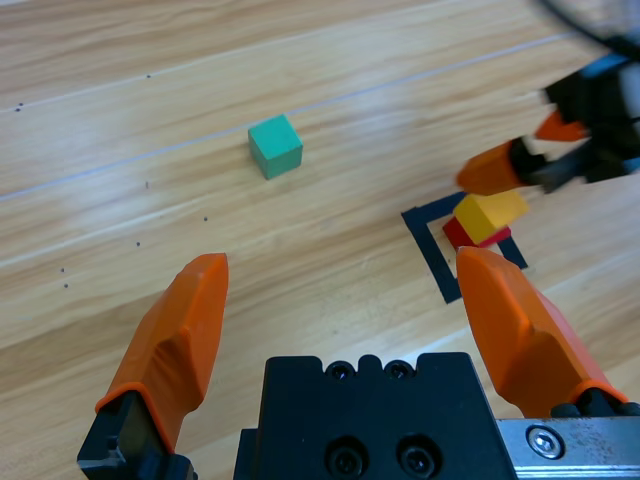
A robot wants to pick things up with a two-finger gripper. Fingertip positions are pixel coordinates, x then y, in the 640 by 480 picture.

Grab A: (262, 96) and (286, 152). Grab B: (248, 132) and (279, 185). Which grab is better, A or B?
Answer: B

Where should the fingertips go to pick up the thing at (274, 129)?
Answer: [[236, 144], [315, 165]]

